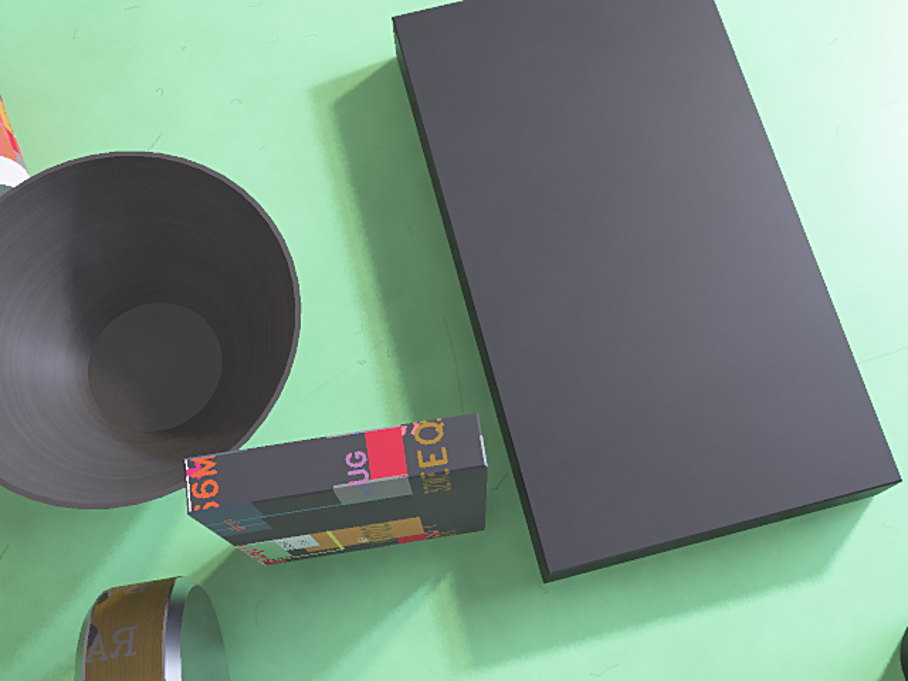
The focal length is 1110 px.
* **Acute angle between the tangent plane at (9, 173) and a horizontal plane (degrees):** 65
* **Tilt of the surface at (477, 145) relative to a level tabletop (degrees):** 0
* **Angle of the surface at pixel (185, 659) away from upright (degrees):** 2
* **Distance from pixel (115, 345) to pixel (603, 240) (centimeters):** 21.4
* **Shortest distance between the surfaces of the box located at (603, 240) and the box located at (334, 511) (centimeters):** 1.6
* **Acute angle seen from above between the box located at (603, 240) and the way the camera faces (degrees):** 11
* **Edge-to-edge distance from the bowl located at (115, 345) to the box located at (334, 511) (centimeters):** 1.1
